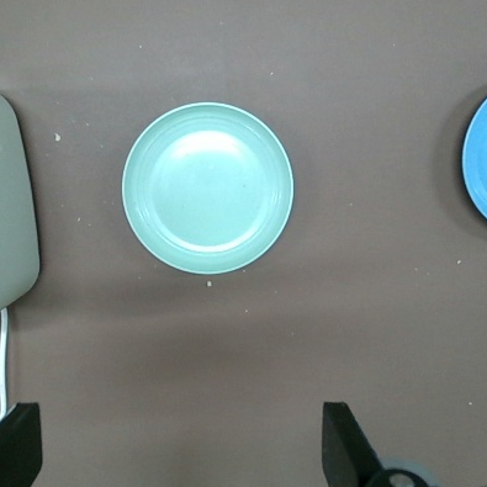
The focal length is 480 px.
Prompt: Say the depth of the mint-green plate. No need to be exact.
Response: about 57 centimeters

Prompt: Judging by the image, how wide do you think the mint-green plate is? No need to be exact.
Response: about 20 centimeters

